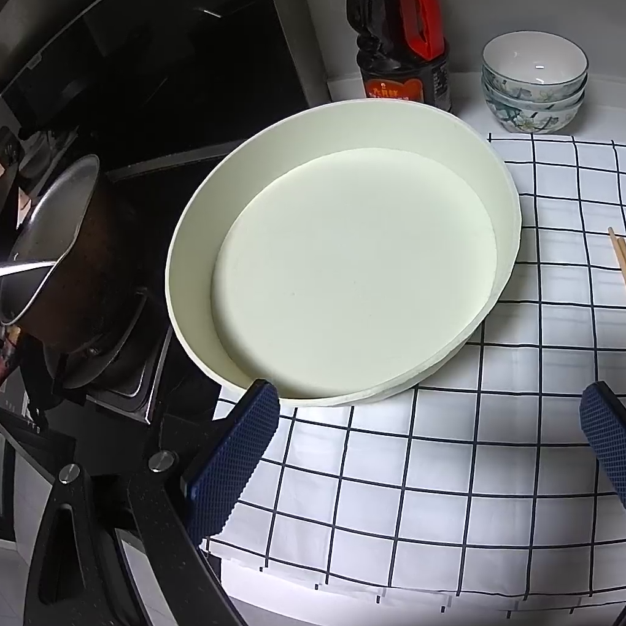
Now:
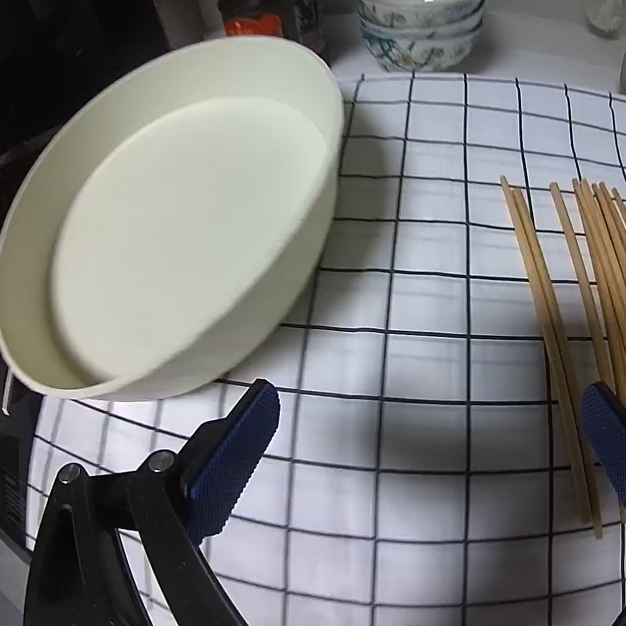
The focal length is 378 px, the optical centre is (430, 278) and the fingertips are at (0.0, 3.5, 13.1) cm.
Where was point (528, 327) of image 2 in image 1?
out of view
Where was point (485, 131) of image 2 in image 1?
[593, 188]
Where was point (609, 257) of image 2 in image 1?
out of view
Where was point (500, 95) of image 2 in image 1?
[601, 156]
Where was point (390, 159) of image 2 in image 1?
[526, 212]
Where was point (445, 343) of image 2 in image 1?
[578, 354]
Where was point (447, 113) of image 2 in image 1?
[564, 173]
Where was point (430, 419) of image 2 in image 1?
[567, 408]
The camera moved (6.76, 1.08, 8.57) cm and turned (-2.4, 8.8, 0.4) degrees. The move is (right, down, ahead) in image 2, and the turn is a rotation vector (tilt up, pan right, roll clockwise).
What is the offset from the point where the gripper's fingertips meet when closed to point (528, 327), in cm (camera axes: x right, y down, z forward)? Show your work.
Same point in image 1: out of view, so can't triangulate
Depth: about 22.2 cm
Right of the camera: about 6.0 cm
Down from the camera: about 3.0 cm
Offset = (right, down, depth) - fingertips = (6.0, 3.0, 22.2) - (0.0, 3.5, 13.1) = (6.0, -0.5, 9.1) cm
Between the fingers? no
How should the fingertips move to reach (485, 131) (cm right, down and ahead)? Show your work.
Same point in image 1: (593, 188)
Lens distortion: too large to triangulate
Depth: about 29.3 cm
Right of the camera: about 4.5 cm
Down from the camera: about -12.2 cm
Offset = (right, down, depth) - fingertips = (4.5, -12.2, 29.3) - (0.0, 3.5, 13.1) = (4.5, -15.7, 16.2) cm
Between the fingers? no
